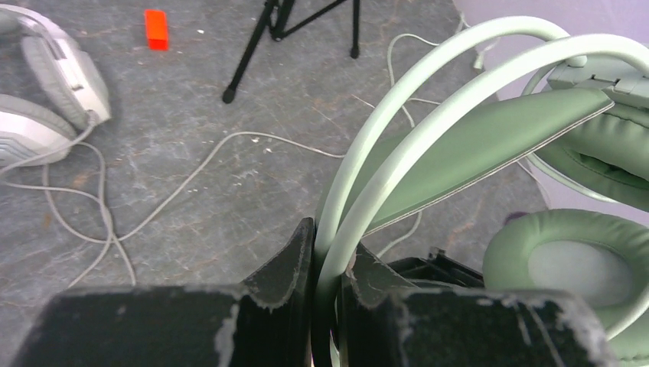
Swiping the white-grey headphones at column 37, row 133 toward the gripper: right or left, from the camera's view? Right.
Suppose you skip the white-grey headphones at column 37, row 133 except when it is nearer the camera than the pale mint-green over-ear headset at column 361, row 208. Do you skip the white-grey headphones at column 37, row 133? Yes.
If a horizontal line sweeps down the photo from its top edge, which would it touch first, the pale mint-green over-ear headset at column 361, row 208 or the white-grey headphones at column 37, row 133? The white-grey headphones.
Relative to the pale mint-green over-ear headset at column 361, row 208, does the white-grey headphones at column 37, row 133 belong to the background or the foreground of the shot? The background.
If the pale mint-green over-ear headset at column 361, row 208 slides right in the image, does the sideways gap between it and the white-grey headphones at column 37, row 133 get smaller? No.
